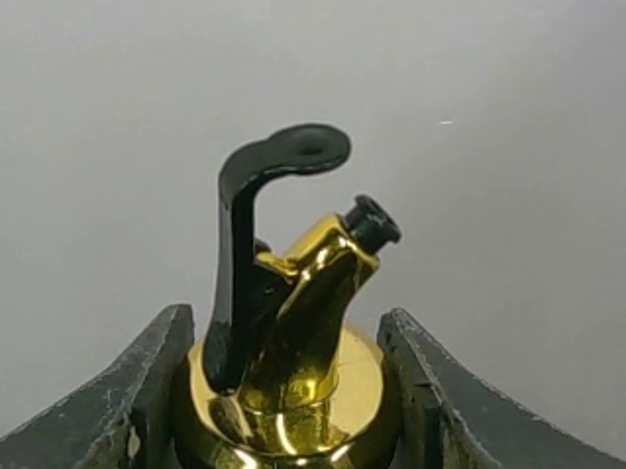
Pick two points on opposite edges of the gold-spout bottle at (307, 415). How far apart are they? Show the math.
Actual size: about 2.7 cm
Edges: (173, 415), (399, 415)
Size in the image = 399 - 173 = 226 px
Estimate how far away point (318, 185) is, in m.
0.346
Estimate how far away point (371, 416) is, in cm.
9.3
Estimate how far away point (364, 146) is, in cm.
33.6
